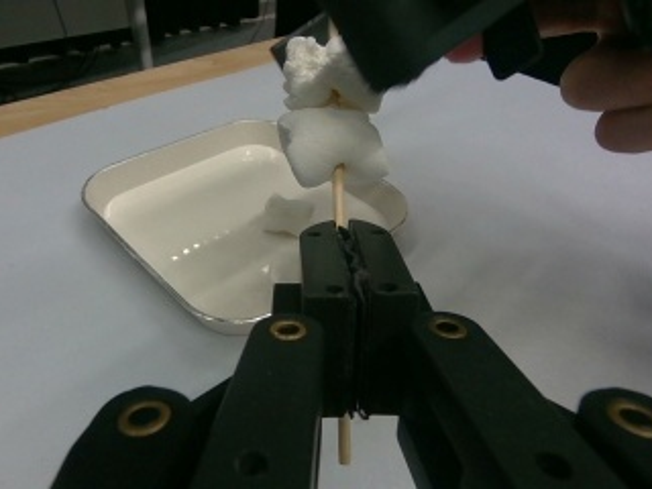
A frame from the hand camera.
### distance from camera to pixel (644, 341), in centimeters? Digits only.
23.5

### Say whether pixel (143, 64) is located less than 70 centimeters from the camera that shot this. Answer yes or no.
no

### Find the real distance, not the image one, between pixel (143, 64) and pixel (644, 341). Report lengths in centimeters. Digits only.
179.1

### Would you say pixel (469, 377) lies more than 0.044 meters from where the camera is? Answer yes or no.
yes

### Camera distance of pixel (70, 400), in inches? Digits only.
6.8

